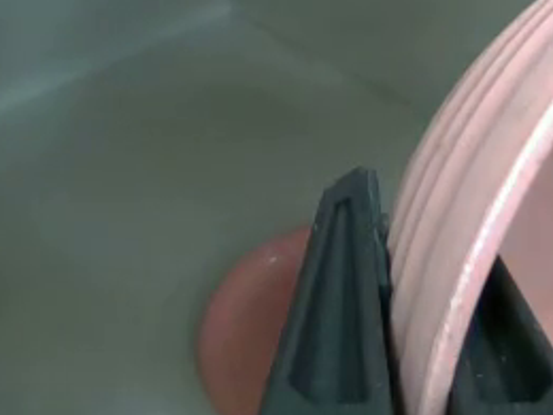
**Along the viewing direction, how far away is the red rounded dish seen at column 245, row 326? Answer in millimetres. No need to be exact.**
Approximately 394 millimetres

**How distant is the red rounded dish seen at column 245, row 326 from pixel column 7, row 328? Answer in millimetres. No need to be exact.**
Approximately 162 millimetres

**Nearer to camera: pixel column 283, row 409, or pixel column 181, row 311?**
Pixel column 283, row 409

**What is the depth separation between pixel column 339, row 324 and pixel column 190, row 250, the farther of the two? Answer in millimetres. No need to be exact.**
Approximately 395 millimetres

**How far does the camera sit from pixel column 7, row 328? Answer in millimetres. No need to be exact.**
Approximately 454 millimetres

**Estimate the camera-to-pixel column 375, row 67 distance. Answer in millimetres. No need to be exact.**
Approximately 571 millimetres

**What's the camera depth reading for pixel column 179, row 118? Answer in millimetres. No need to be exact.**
Approximately 622 millimetres

